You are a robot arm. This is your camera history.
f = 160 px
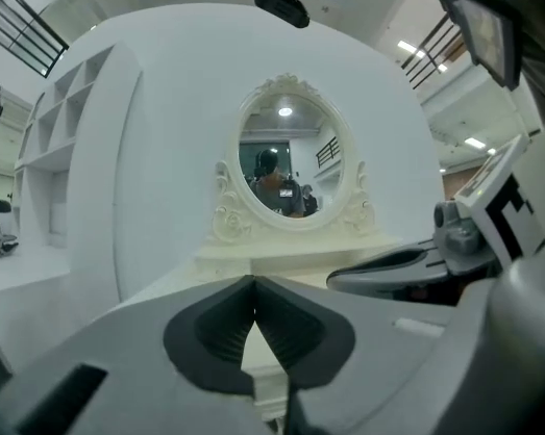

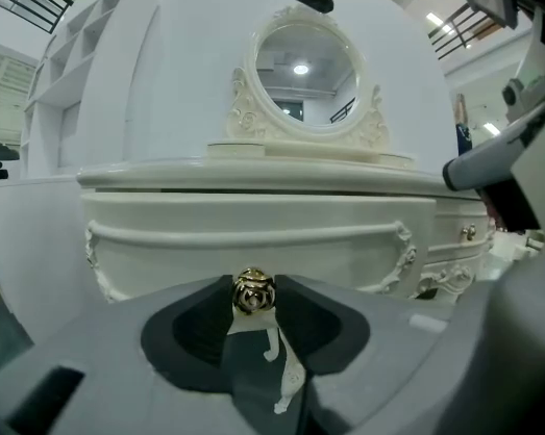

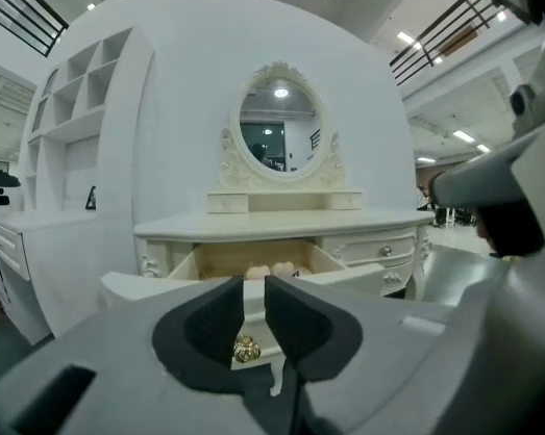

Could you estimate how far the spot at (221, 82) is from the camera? It's 664 millimeters away.
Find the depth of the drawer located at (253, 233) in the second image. Close to 126 millimeters.
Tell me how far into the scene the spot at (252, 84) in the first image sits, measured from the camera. About 581 millimeters.
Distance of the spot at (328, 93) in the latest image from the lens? Somewhere near 761 millimeters.
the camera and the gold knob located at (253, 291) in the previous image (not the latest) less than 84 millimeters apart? no
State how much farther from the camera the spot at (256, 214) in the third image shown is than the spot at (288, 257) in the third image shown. I'd say 162 millimeters.
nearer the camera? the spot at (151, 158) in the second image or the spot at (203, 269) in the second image The spot at (203, 269) in the second image is closer.
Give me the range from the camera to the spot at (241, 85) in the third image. The depth is 684 millimeters.
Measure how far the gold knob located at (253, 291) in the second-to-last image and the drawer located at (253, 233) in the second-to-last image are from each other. Approximately 44 millimeters.
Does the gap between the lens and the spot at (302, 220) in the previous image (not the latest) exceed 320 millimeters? no
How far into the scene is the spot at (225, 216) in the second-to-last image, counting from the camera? 121 millimeters from the camera.
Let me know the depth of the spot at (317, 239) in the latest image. 422 millimeters.
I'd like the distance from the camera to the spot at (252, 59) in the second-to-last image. Estimated at 441 millimeters.
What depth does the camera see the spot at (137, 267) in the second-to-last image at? It's about 112 millimeters away.
